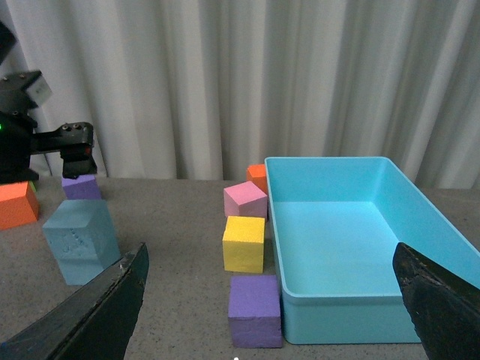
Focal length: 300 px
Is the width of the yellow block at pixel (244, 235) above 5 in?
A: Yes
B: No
B

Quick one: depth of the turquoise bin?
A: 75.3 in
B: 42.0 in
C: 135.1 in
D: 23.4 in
D

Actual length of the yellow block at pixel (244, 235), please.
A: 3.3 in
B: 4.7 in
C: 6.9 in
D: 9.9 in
A

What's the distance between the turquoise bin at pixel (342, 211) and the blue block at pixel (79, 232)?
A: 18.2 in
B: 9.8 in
A

